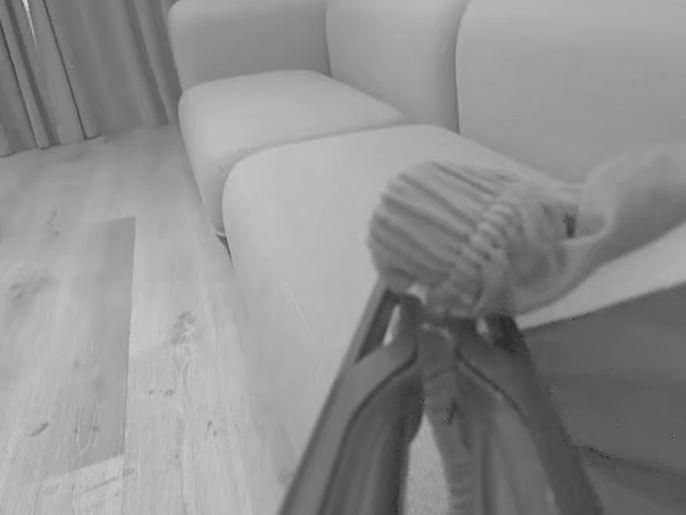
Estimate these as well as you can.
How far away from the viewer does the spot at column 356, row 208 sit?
~3.2ft
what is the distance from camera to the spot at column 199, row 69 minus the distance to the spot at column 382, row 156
~4.1ft
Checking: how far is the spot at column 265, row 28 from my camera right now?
~8.0ft
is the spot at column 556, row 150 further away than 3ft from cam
yes
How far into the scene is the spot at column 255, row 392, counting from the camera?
~3.9ft
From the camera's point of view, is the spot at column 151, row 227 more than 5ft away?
yes
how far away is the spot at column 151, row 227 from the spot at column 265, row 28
~3.2ft
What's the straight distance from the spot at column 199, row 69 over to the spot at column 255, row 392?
~5.5ft
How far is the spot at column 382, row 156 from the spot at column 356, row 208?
~0.9ft
